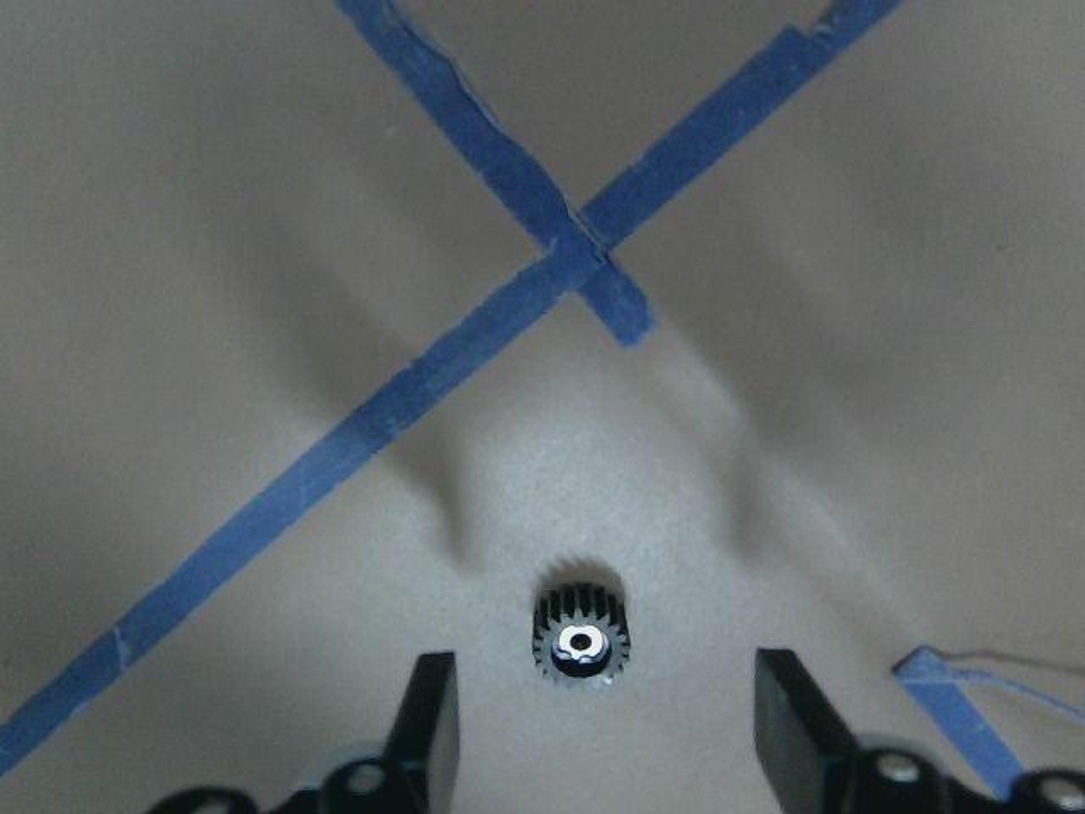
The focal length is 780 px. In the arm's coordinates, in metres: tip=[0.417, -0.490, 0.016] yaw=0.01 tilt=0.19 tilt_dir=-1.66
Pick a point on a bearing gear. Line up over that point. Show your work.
Bearing gear: at (584, 638)
Going straight down, the gripper lands at: (602, 652)
Gap right in the image ≈ -0.004 m
Gap up in the image ≈ 0.003 m
Image right, in the arm's axes = (cos(yaw), sin(yaw)) = (cos(0.01), sin(0.01)) = (1.000, 0.010)
Image up, in the arm's axes = (-sin(yaw), cos(yaw)) = (-0.010, 1.000)
Move = gap right × image right + gap up × image up = -0.004 × (1.000, 0.010) + 0.003 × (-0.010, 1.000) = (-0.004, 0.003) m
Goal = tip + move = (0.417, -0.490) + (-0.004, 0.003) = (0.413, -0.487) m
Distance to move = √((-0.004)² + 0.003²) = 0.005 m
Already lined up (within 0.02 m)? 0.005 < 0.02, so yes
